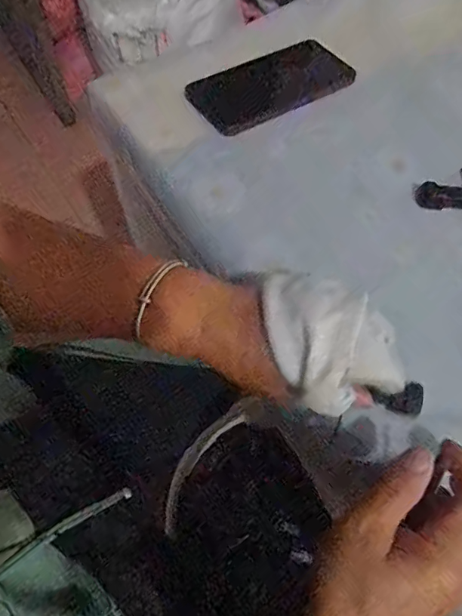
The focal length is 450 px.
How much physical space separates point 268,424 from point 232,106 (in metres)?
0.306

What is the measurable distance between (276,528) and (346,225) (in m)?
0.240

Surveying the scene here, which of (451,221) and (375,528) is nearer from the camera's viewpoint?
(375,528)

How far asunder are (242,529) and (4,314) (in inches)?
7.89

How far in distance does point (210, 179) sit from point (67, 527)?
282 millimetres

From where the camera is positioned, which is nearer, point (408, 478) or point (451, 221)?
point (408, 478)

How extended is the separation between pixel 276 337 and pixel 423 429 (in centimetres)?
12.0

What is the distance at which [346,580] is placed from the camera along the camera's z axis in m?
0.224

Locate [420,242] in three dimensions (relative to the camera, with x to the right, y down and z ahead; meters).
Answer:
(0.158, -0.055, 0.374)

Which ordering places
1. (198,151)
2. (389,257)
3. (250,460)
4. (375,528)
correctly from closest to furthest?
(375,528), (250,460), (389,257), (198,151)

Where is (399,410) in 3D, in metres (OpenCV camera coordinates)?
(0.112, 0.068, 0.296)

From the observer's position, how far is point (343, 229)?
375 mm

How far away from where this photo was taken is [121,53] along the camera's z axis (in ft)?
3.193

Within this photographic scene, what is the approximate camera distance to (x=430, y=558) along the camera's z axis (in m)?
0.220

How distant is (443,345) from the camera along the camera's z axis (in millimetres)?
330

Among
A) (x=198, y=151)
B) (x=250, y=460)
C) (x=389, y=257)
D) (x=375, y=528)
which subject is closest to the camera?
(x=375, y=528)

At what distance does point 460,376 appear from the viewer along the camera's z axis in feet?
1.039

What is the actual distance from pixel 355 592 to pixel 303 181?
0.306 metres

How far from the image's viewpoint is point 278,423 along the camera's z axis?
29.5cm

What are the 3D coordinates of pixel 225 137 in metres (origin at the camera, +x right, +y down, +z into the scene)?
(-0.005, -0.160, 0.418)

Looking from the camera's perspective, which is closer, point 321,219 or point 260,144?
point 321,219

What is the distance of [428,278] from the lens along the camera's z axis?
359mm

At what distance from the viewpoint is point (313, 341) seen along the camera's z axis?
249mm
